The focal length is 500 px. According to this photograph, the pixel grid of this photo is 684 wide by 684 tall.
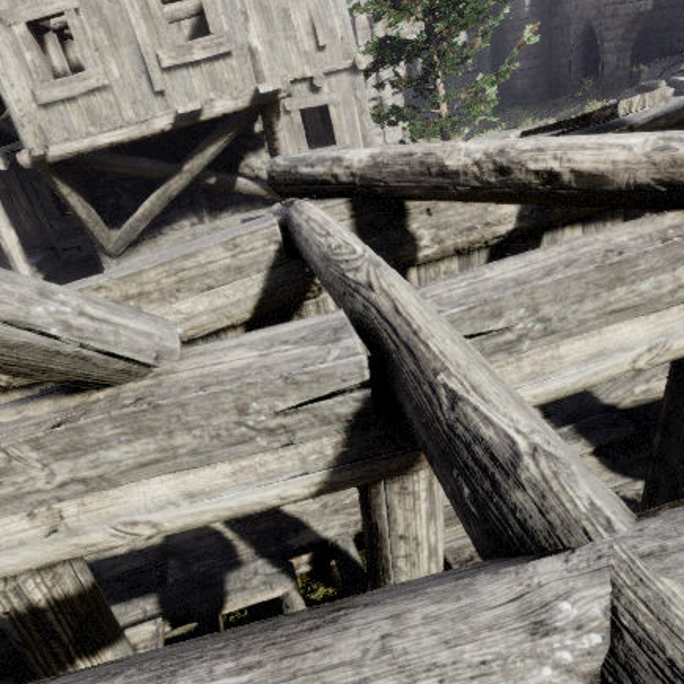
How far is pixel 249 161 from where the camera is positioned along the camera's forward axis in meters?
12.2

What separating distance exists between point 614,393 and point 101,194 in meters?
11.3

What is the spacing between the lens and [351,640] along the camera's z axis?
1.13 meters

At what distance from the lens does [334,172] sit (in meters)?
4.71

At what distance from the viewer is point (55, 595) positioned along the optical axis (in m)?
2.74

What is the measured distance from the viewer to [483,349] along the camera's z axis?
9.01 feet

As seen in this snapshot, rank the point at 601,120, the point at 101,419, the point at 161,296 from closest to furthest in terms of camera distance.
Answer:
1. the point at 101,419
2. the point at 161,296
3. the point at 601,120

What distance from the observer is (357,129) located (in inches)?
500

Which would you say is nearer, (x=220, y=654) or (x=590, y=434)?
(x=220, y=654)

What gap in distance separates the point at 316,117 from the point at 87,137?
1039 cm

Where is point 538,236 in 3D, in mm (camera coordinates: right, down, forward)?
(2046, -1098, 5543)

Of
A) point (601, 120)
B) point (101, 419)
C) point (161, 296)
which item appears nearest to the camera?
point (101, 419)

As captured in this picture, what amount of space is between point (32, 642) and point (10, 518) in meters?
1.00

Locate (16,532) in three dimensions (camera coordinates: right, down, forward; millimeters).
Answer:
(-1606, 939, 2322)

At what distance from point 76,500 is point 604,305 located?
2.94 metres

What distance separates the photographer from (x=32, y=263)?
1289cm

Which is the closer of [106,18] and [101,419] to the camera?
[101,419]

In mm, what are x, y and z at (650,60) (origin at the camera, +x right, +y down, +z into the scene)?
(13147, -12071, 23310)

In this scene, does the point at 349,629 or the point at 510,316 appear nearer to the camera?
the point at 349,629

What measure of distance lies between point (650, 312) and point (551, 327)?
0.62 meters

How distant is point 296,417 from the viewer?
245cm

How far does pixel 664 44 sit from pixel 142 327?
28.2 meters

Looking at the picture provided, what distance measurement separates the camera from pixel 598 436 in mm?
5661
